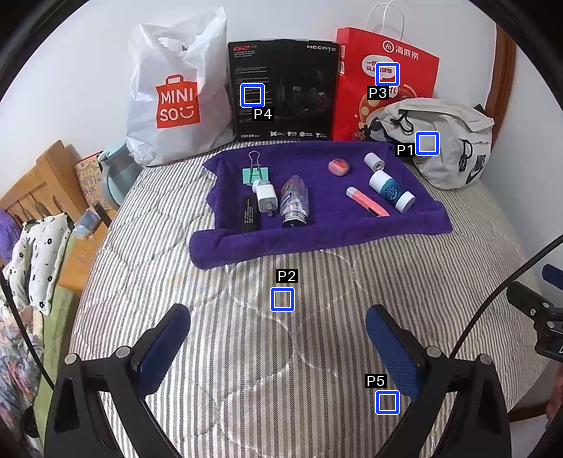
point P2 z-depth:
23.2 cm
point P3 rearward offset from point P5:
12.7 cm
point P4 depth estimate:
35.5 cm
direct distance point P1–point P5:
41.7 cm
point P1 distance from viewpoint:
30.4 cm
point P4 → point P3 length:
27.7 cm
